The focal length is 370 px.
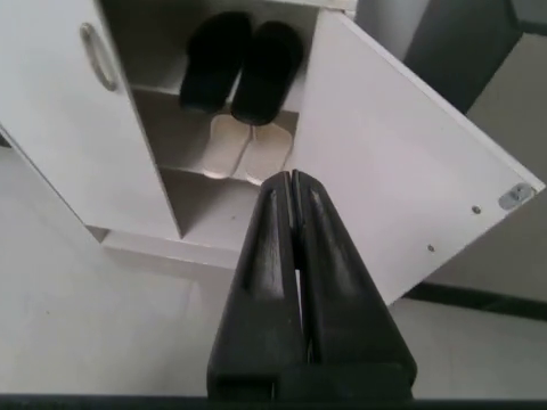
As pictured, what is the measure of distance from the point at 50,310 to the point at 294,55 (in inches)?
38.01

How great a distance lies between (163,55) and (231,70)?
153mm

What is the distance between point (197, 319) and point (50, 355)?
16.02 inches

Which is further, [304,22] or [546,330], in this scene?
[546,330]

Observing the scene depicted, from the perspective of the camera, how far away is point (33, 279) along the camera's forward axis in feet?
3.58

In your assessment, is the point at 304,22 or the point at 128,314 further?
the point at 128,314

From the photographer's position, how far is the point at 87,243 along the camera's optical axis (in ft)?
3.82

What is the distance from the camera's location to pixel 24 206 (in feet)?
3.99

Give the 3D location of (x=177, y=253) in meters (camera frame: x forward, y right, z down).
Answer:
(1.119, -0.293, 0.146)

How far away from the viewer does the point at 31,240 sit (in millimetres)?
1157

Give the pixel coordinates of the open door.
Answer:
(392, 195)

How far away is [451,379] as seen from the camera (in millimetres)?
1013

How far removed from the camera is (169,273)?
109.4 cm

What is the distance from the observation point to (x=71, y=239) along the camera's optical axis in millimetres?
1165

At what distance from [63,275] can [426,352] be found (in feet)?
3.55

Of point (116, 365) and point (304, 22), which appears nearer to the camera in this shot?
point (304, 22)

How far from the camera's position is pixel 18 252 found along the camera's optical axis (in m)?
1.14

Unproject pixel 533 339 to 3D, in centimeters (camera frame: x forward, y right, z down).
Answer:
(107.4, 74.3, 38.7)
